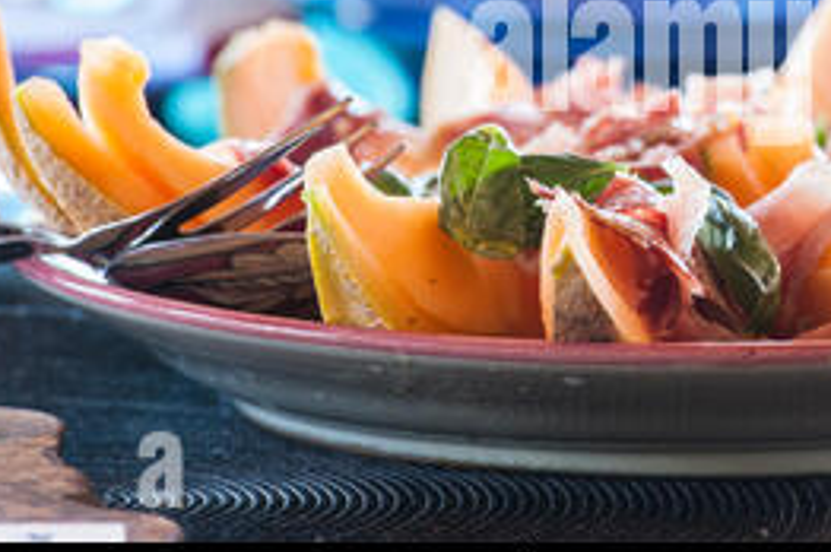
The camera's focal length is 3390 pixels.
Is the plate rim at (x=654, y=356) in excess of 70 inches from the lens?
nope

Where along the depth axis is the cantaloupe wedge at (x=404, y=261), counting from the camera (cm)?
90.4

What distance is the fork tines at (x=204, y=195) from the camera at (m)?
0.969

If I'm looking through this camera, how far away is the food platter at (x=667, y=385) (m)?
0.874

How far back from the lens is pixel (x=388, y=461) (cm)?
94.2

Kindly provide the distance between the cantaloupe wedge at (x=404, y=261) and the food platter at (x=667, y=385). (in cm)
8.2

